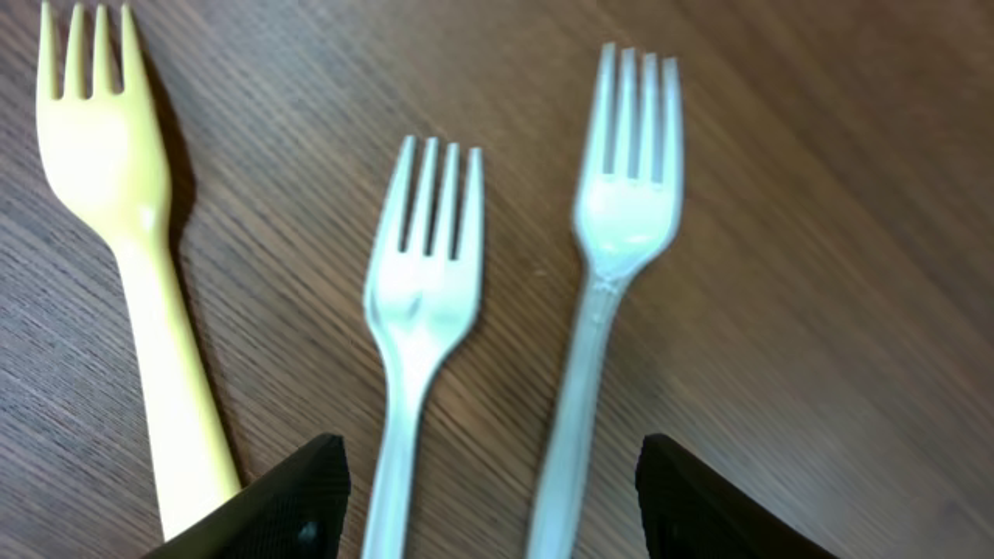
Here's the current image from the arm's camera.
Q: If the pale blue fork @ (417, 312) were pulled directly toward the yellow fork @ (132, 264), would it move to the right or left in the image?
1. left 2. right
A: 1.
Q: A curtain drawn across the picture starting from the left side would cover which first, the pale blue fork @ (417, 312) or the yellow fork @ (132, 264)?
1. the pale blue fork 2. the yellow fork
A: 2.
